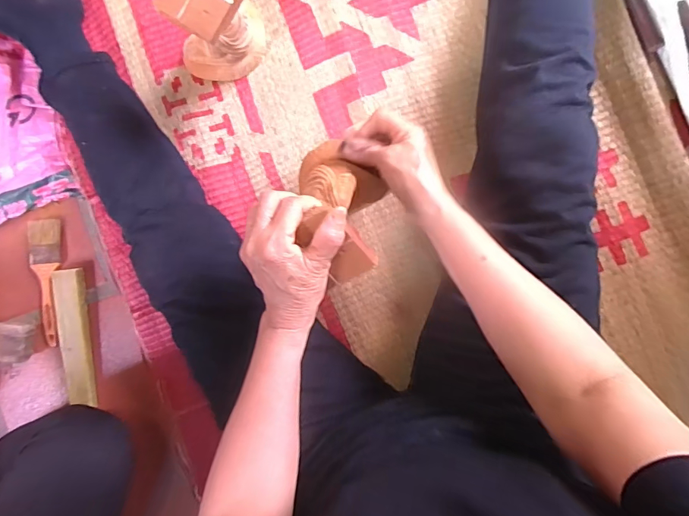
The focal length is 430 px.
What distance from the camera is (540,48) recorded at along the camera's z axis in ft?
1.503

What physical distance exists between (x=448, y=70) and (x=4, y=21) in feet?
1.794

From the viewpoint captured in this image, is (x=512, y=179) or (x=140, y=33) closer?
(x=512, y=179)

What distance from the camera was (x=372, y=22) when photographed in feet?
1.777

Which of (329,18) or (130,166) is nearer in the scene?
(130,166)

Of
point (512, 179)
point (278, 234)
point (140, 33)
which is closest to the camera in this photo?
point (278, 234)

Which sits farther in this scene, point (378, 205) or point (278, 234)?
point (378, 205)

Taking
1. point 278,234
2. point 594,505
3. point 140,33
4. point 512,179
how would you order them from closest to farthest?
point 594,505
point 278,234
point 512,179
point 140,33

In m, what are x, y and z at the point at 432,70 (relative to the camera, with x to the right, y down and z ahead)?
(0.109, -0.242, 0.546)

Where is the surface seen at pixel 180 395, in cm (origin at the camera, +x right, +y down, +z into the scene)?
(-22.7, 18.9, 57.7)

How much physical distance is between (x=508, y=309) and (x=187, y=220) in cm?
34.0

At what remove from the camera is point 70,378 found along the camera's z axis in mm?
561

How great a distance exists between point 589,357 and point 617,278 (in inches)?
9.90

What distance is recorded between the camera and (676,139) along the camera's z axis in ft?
1.715

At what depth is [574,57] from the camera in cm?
46.1

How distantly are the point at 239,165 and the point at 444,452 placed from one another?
1.349 feet

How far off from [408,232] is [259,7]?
35.6cm

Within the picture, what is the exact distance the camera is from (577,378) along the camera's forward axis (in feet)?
1.163

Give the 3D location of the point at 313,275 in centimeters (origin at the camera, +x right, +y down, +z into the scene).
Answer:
(-2.9, 1.4, 36.6)

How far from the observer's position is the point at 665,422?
30.9 cm

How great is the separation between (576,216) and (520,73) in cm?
16.0

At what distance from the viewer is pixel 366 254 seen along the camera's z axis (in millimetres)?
381

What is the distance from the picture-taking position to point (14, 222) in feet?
1.838
